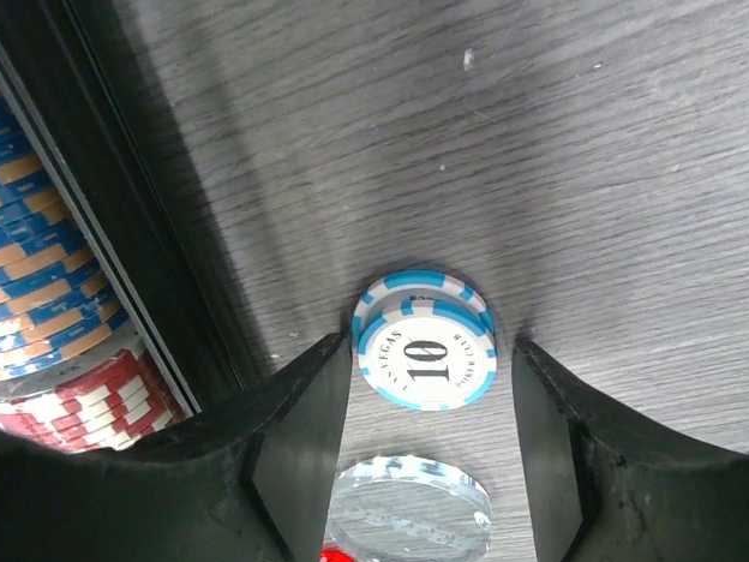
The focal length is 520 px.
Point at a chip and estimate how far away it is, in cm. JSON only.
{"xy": [426, 345], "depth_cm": 13.6}
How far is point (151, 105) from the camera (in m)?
0.118
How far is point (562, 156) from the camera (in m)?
0.118
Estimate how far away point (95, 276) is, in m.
0.110
